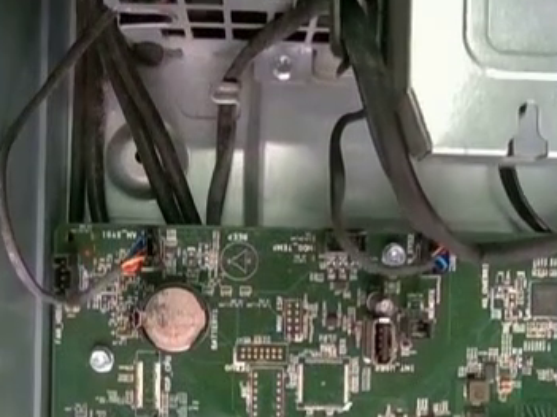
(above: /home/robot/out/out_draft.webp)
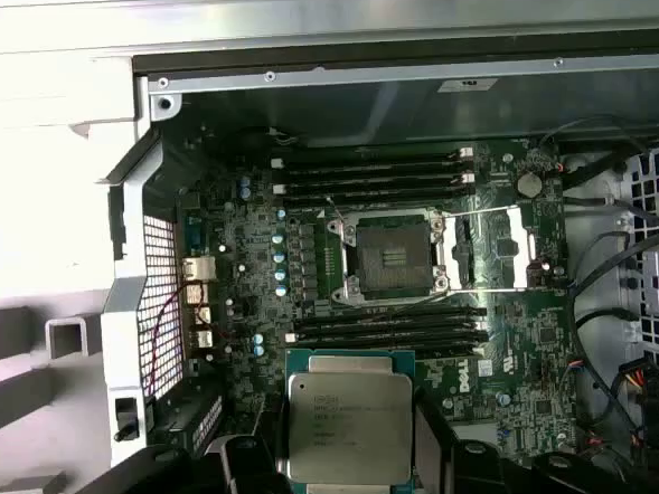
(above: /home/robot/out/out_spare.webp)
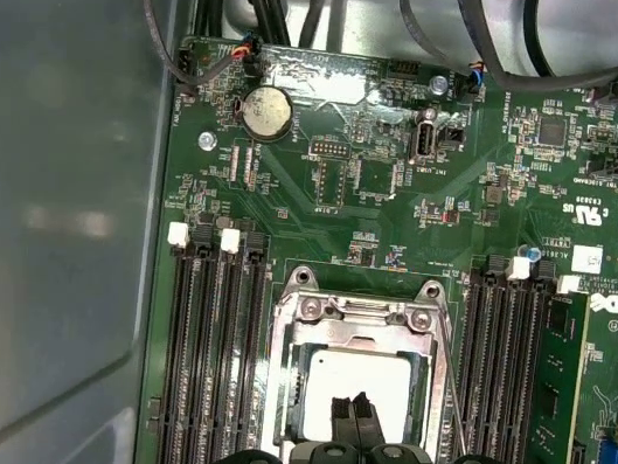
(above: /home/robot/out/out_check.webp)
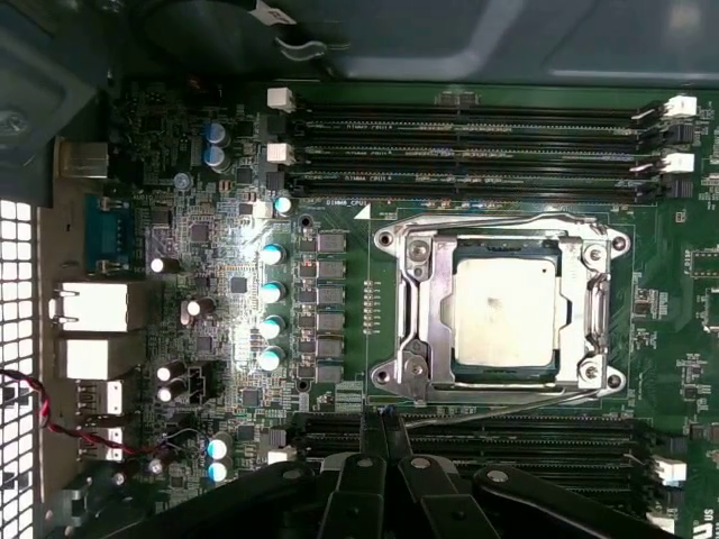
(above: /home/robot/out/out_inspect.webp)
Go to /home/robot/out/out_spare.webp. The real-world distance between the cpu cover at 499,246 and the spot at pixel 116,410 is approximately 296 millimetres.
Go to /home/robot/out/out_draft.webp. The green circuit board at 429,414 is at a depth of 201 millimetres.
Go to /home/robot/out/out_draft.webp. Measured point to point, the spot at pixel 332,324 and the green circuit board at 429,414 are 44 millimetres apart.
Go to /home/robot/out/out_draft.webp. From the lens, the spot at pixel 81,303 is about 200 millimetres away.
